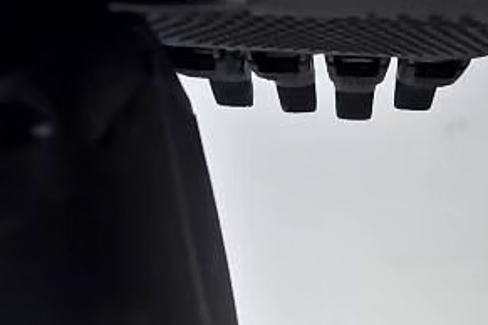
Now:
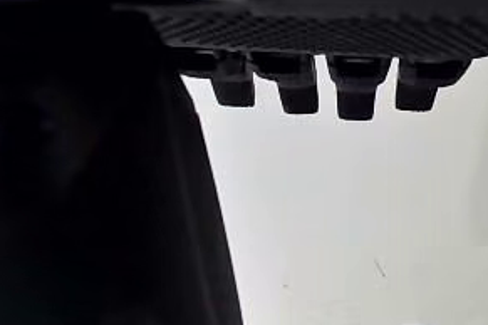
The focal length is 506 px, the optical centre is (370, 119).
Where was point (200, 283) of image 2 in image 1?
on the gripper
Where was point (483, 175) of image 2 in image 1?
out of view
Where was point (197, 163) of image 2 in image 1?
on the gripper
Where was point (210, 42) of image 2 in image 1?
on the gripper
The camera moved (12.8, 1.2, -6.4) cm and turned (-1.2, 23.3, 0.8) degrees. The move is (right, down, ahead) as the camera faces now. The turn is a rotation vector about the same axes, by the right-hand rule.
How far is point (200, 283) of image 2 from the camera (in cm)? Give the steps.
Match in image 1: it moves with the camera, so can't triangulate
Depth ~ 6.7 cm
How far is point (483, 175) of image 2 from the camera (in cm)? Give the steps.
Match in image 1: out of view, so can't triangulate
Depth ~ 62.0 cm
